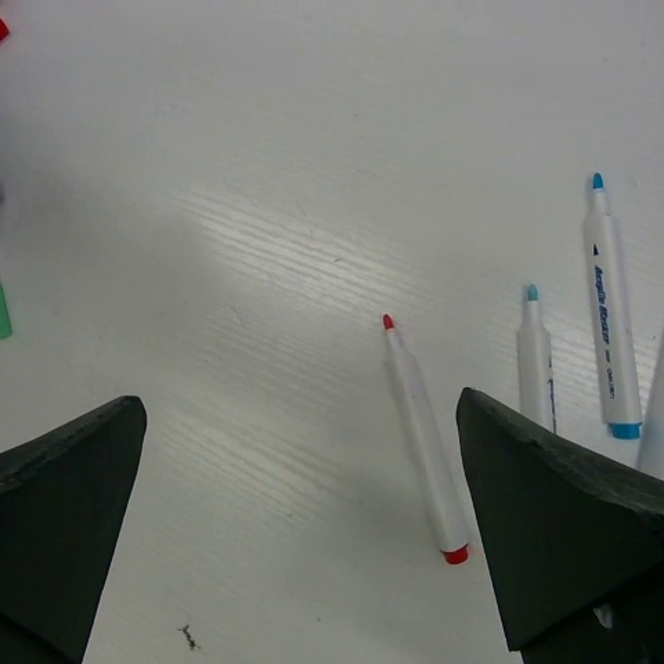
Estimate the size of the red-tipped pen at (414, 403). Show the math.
Physical size ≈ 11.4 cm
Edges: (388, 314), (461, 562)
Size in pixels = sqrt((461 - 388)^2 + (562 - 314)^2) = 259 px
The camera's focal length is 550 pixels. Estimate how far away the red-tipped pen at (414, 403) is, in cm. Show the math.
Depth = focal length * physical size / size in pixels = 550 * 11.4 / 259 = 24.2 cm
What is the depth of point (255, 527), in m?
0.261
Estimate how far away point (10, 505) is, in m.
0.085
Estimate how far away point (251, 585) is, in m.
0.259
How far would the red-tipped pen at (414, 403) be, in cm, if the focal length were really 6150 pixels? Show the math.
Depth = focal length * physical size / size in pixels = 6150 * 11.4 / 259 = 270.7 cm
